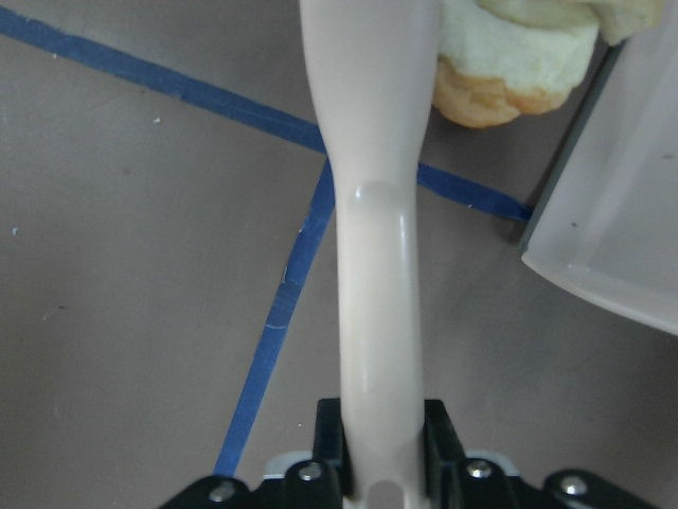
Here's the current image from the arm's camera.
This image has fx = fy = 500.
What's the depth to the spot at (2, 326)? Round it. 22 centimetres
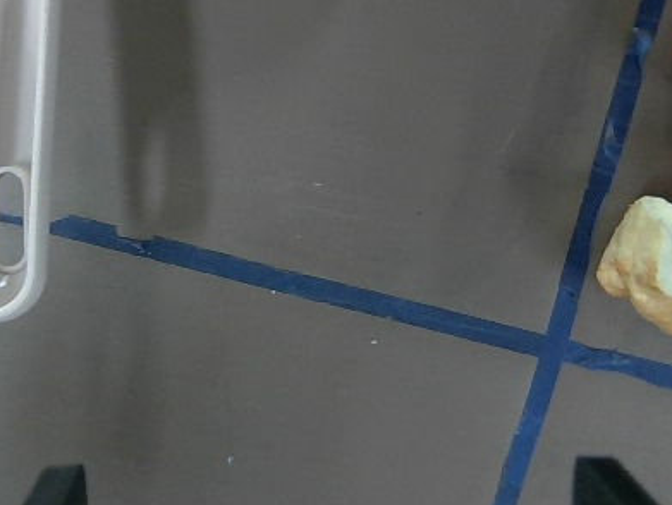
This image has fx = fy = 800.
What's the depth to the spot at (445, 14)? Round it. 32 centimetres
